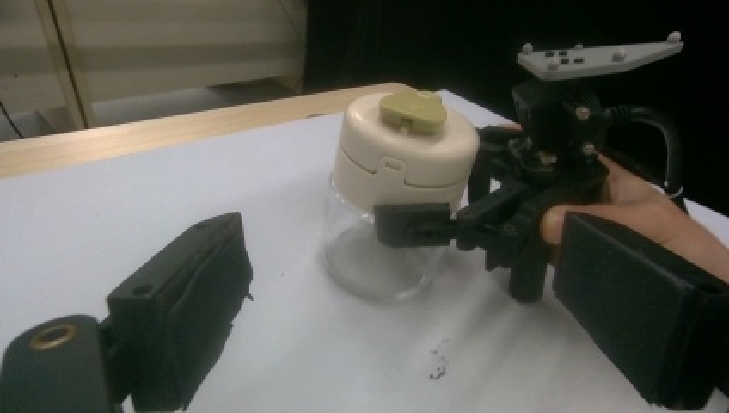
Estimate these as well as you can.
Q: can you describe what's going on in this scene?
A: a hand on the right is holding a black gripper device up against a container on a white table surface. two dark gripper fingers reach in from the lower left and right edges of the view. the background is dark on the right, with pale panels on the left.
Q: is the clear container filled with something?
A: no, it looks empty.
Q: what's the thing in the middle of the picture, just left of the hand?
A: it's a clear jar with a cream-colored lid.
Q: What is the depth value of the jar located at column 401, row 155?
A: 7.3 inches
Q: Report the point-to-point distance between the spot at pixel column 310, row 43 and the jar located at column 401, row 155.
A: 58.4 inches
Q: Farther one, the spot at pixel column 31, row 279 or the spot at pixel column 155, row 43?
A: the spot at pixel column 155, row 43
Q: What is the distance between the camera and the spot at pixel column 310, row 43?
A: 59.3 inches
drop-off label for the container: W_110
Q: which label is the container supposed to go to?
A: W_110
